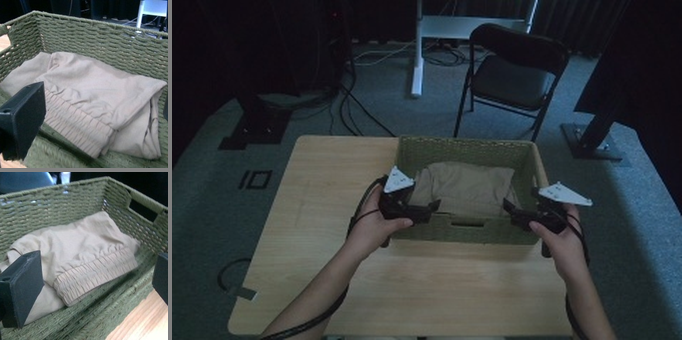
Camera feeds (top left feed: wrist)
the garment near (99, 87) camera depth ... 31.0 centimeters.
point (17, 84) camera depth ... 31.4 centimeters.
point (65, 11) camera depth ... 147.5 centimeters.
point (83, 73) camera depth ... 32.6 centimeters.
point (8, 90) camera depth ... 32.3 centimeters.
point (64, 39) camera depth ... 37.9 centimeters.
